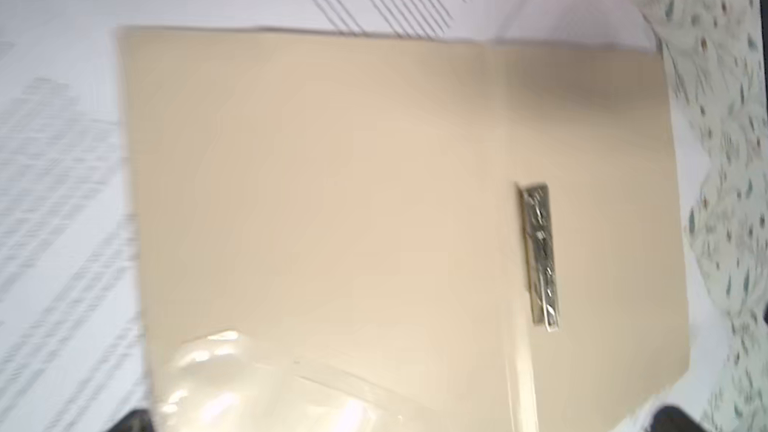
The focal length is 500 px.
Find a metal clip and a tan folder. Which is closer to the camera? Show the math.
Metal clip: pixel (531, 193), depth ≈ 39.1 cm
Tan folder: pixel (334, 164), depth ≈ 29.8 cm
Comparison: 29.8 < 39.1
Closer: tan folder
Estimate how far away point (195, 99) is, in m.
0.257
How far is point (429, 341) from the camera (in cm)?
32.9
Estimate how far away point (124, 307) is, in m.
0.233
